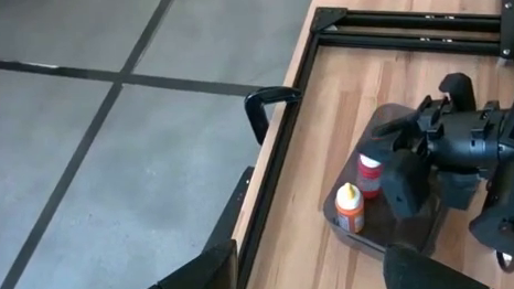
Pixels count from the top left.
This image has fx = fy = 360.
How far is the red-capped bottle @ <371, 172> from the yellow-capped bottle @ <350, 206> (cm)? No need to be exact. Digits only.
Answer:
6
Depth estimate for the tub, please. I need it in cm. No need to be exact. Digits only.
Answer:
48
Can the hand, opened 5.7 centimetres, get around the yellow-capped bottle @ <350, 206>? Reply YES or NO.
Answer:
YES
